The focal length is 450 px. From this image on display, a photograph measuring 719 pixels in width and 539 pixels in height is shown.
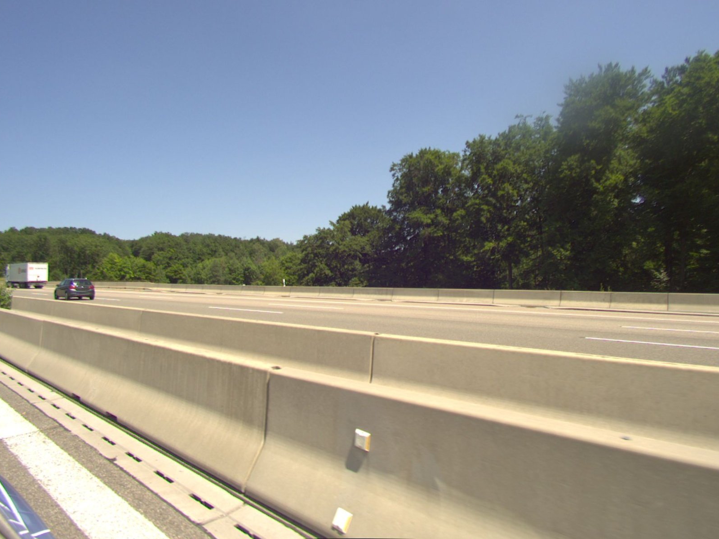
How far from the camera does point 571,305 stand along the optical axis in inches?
852

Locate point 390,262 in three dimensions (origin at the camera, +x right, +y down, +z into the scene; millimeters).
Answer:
(4895, -1164, 70581)

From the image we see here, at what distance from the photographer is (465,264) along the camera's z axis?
7242 cm

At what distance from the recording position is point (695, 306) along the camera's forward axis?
18493 mm

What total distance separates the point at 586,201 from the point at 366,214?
37692 mm

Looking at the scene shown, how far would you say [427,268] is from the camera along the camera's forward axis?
216 ft

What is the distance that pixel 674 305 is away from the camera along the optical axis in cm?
1897

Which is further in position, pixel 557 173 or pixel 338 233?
pixel 338 233

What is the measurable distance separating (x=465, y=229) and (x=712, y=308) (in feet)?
126

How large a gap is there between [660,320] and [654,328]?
3269mm

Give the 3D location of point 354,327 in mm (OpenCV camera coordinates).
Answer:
(-144, 1594, 12768)

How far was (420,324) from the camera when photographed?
13.8 m

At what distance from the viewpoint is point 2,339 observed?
8.64 metres

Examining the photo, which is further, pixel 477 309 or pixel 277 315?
pixel 477 309

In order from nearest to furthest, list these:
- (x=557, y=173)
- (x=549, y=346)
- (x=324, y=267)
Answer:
(x=549, y=346)
(x=557, y=173)
(x=324, y=267)

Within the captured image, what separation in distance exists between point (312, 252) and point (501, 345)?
6317 cm

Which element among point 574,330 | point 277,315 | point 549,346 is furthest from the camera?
point 277,315

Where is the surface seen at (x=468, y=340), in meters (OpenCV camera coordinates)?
(2.47, 1.57, 10.14)

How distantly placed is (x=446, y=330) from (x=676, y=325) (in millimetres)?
7426

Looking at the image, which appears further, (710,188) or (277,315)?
(710,188)

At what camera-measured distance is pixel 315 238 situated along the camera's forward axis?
71039mm

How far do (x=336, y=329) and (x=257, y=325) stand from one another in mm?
2531

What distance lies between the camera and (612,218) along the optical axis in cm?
4196
